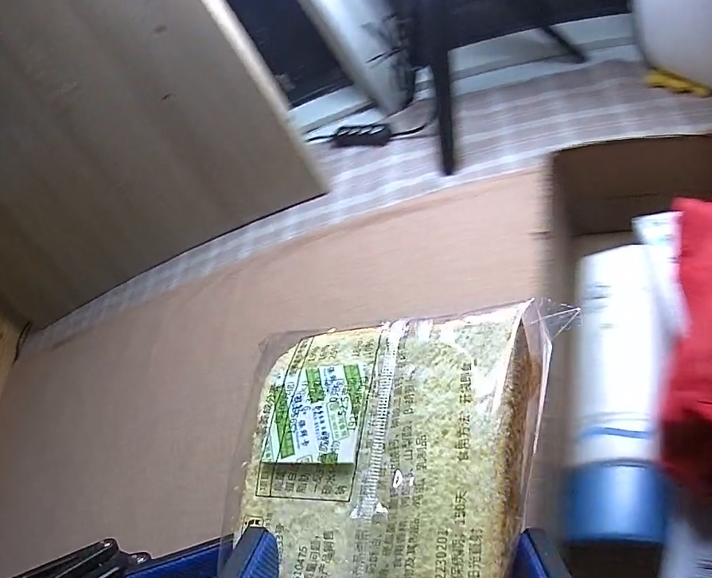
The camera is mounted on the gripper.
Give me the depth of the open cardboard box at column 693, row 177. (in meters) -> Roughly 0.215 meters from the viewpoint.
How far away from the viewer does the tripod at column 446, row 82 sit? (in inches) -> 13.4 inches.
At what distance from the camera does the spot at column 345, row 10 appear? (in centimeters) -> Depth: 39.4 centimeters.
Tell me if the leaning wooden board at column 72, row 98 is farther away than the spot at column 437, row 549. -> Yes.
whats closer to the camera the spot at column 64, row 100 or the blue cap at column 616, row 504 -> Looks like the blue cap at column 616, row 504.
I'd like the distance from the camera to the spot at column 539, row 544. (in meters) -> Estimated at 0.089 meters.
